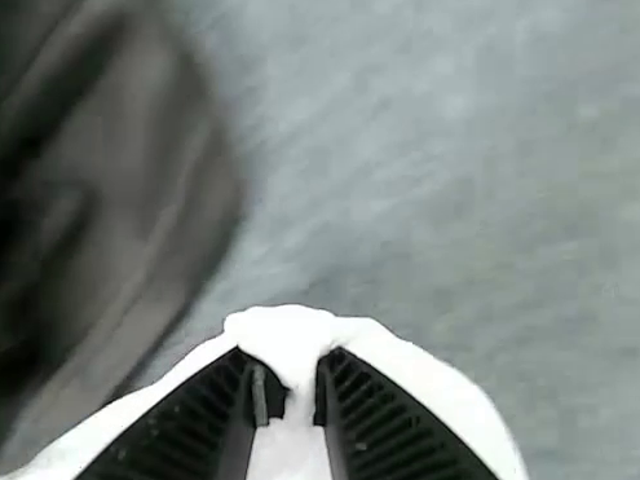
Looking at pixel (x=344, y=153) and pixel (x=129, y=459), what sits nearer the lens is pixel (x=129, y=459).
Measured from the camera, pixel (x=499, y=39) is 0.186 meters away.
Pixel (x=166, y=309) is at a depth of 0.173 meters.
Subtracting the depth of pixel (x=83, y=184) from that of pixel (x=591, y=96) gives 0.029 meters.
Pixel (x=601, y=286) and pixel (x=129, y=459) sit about 0.171 meters from each other.
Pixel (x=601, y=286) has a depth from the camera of 0.203 meters.
